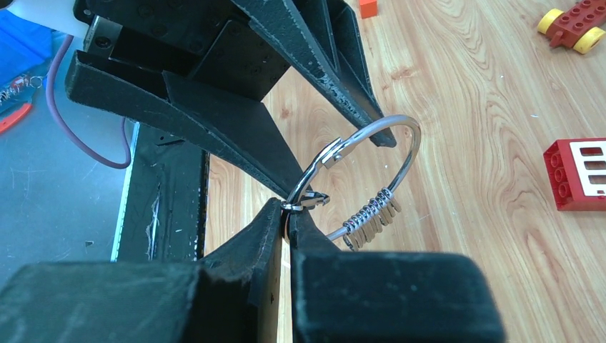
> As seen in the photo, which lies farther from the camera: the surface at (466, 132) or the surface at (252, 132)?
surface at (466, 132)
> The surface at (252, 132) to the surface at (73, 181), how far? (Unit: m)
0.473
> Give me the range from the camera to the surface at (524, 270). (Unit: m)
0.289
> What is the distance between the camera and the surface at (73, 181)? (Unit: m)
0.489
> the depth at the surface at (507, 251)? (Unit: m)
0.299
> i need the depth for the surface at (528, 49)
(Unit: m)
0.383
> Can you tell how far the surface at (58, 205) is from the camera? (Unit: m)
0.475
